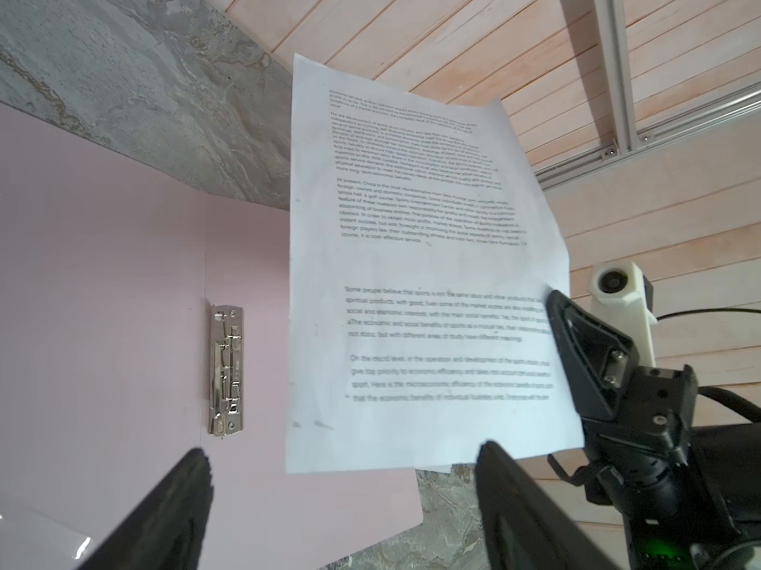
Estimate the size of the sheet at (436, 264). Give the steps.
Physical span ≈ 25.0 cm
Endpoints: (433, 466), (440, 104)
Span in the image = sqrt((440 - 433)^2 + (466 - 104)^2) = 362 px
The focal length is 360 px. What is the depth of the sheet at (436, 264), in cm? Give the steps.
Depth = focal length * physical span / span in the image = 360 * 25.0 / 362 = 24.9 cm
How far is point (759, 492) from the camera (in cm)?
23.5
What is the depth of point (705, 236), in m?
0.670
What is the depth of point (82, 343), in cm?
23.7
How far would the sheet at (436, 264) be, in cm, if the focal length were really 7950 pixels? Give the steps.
Depth = focal length * physical span / span in the image = 7950 * 25.0 / 362 = 549.0 cm
